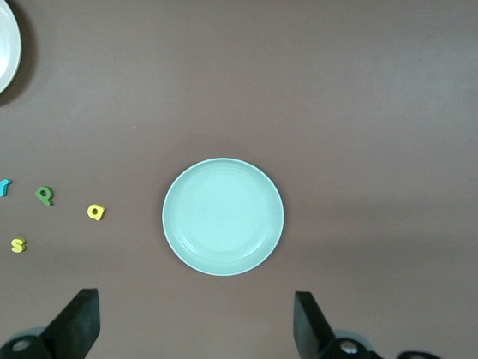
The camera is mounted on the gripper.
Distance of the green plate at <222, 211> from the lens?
That's 56.1 cm.
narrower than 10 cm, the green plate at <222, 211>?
no
